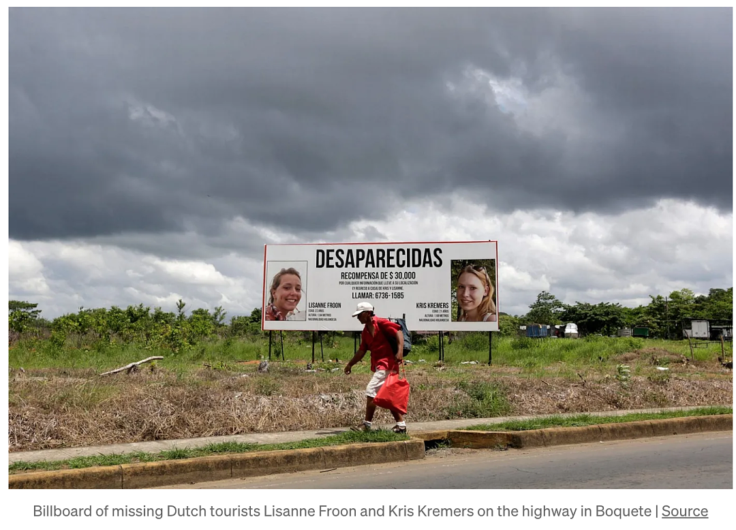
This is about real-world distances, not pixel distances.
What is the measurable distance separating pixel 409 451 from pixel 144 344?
1691 centimetres

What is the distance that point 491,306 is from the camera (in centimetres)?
2041

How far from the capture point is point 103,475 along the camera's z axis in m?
6.05

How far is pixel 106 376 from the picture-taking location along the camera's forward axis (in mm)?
12062

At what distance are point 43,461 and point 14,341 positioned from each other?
16932 mm

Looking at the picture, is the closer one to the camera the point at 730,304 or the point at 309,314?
the point at 309,314

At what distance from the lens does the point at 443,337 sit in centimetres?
2794

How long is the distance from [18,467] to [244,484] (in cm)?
219

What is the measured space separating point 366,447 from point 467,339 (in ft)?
60.6

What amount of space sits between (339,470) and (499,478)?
1756mm

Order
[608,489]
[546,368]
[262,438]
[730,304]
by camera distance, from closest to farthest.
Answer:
1. [608,489]
2. [262,438]
3. [546,368]
4. [730,304]

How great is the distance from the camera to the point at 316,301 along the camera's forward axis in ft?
67.8

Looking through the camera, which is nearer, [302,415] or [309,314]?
[302,415]

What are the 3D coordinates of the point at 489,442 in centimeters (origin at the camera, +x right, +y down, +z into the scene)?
(161, 235, 834)

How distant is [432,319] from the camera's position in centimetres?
2012

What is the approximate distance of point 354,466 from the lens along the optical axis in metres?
7.14

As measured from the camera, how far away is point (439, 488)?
19.6 ft

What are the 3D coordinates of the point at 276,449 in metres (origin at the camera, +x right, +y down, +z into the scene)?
(-1.04, 2.10, 7.13)

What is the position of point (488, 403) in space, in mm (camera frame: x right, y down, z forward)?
(1999, 2291, 10383)

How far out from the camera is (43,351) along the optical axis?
1875 centimetres

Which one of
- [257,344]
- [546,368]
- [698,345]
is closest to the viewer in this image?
[546,368]

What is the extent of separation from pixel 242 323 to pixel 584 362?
85.9 ft

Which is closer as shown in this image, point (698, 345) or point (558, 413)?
point (558, 413)
